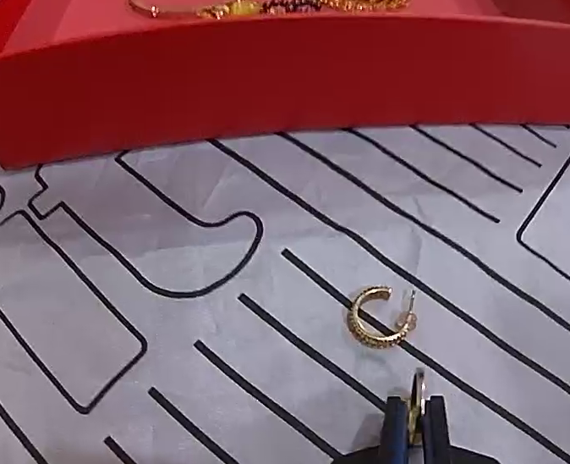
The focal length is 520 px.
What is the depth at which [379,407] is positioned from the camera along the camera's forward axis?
0.425ft

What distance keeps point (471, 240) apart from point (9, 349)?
0.149 meters

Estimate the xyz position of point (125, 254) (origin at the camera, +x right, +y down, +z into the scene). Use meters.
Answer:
(-0.050, 0.006, 0.156)

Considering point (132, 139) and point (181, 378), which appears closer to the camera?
point (181, 378)

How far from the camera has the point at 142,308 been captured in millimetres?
146

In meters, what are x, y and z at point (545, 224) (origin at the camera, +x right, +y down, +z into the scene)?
(0.089, -0.004, 0.163)

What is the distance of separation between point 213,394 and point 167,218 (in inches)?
2.34

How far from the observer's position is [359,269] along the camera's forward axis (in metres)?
0.153

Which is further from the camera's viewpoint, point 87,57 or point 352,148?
point 352,148

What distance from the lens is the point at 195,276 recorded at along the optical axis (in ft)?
0.498

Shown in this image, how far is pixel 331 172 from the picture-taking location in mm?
174

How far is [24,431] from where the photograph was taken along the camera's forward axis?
125 mm

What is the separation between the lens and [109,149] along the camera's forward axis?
0.584ft

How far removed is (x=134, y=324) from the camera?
0.143 m

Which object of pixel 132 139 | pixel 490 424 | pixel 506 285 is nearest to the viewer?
pixel 490 424

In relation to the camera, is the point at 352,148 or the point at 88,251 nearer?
the point at 88,251

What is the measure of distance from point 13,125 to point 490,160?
0.171 metres

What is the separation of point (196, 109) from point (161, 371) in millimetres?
84

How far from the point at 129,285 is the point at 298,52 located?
0.085 metres

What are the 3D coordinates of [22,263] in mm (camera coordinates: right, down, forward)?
(-87, 8, 155)

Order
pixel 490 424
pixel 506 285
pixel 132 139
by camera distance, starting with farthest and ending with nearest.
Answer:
pixel 132 139 > pixel 506 285 > pixel 490 424

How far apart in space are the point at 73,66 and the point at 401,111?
11.3 cm

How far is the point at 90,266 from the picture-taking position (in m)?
0.154
